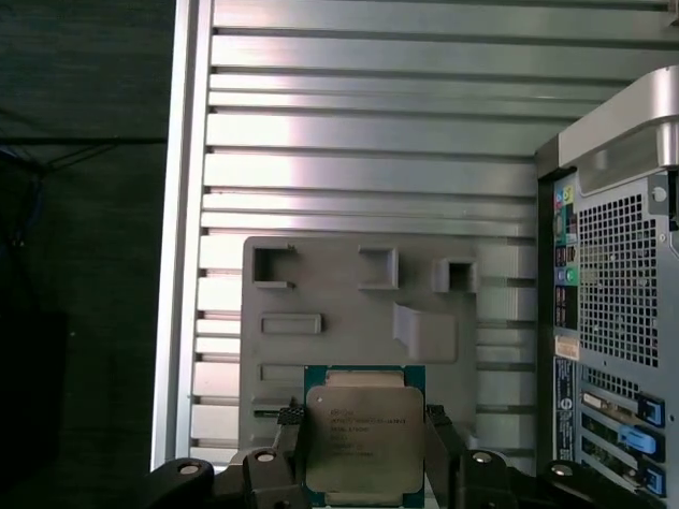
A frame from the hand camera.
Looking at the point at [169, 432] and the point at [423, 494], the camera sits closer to the point at [423, 494].
